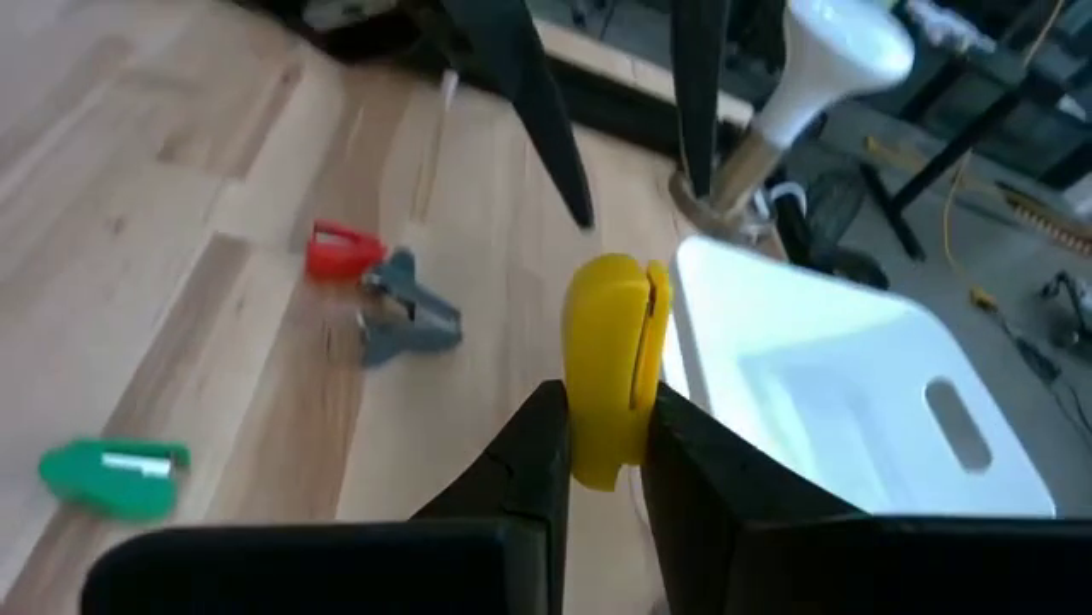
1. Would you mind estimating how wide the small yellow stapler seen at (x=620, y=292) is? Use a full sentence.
The span of the small yellow stapler seen at (x=620, y=292) from edge to edge is 1.5 centimetres.
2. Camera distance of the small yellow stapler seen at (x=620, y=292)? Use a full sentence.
The estimated depth of the small yellow stapler seen at (x=620, y=292) from the camera is 8.3 centimetres.
